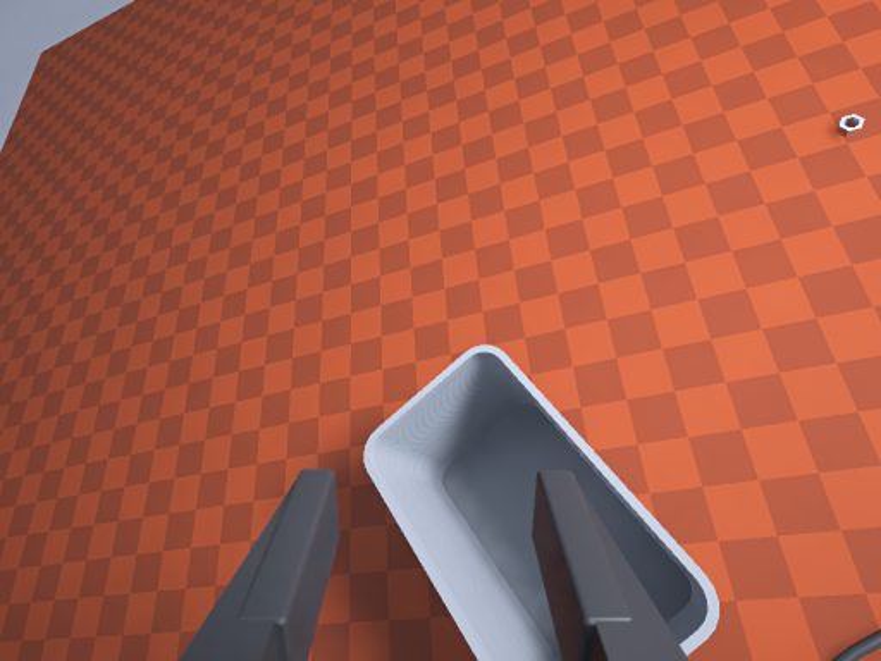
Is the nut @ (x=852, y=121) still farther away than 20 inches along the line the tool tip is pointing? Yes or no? No.
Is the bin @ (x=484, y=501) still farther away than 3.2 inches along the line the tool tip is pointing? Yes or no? Yes.
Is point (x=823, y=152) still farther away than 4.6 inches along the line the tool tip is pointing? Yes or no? Yes.
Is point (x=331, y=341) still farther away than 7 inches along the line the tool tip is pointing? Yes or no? Yes.
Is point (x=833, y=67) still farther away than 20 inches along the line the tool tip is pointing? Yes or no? No.
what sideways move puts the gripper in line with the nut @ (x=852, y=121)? 22.0 centimetres right.
